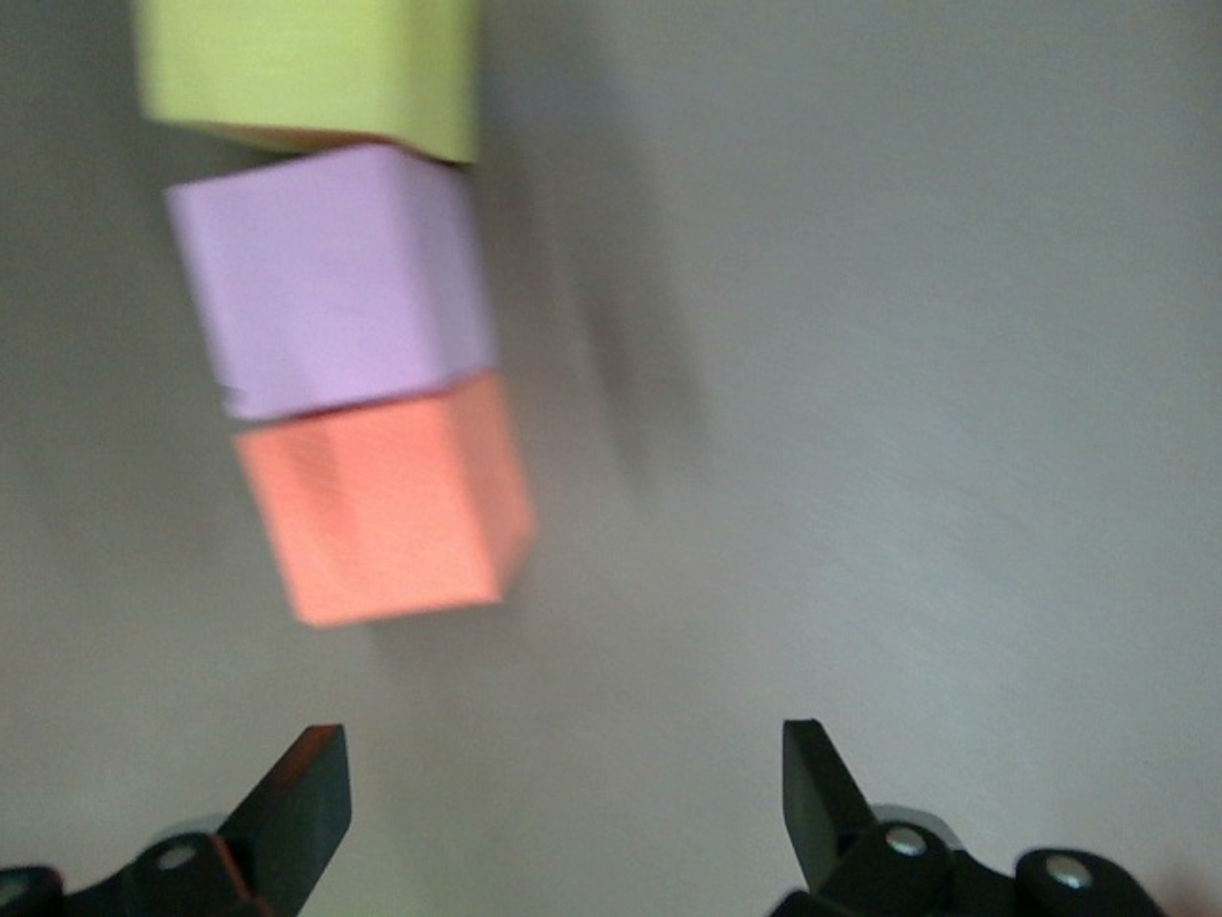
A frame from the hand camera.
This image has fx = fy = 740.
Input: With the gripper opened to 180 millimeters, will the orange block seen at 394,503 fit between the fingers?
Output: yep
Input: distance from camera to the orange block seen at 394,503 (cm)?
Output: ~20.8 centimeters
